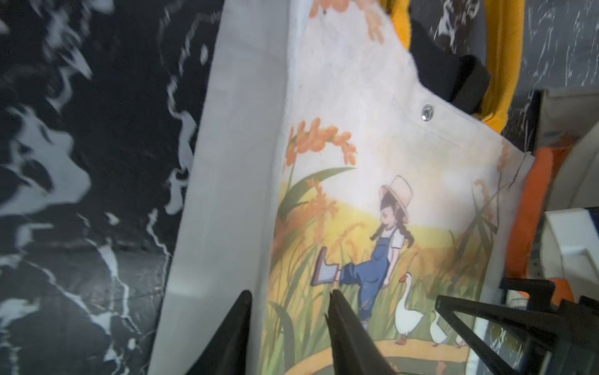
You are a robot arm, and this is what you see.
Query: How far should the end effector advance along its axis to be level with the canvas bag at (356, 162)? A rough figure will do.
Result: 6 centimetres
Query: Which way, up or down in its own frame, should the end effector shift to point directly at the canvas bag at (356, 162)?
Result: up
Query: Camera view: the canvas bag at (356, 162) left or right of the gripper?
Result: right
